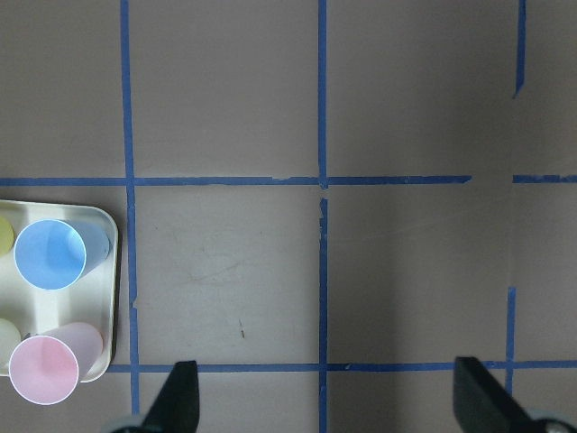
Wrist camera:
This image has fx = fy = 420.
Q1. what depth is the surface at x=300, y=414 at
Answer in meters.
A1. 0.544 m.

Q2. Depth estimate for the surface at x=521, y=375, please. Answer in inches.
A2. Approximately 21.4 in.

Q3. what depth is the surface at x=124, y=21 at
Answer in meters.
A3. About 0.503 m from the camera.

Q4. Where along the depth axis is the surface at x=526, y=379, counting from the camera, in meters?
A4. It's roughly 0.544 m from the lens.

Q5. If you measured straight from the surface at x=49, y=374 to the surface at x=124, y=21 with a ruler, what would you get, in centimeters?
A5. I get 42.8 cm.

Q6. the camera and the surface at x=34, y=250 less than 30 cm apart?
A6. Nope

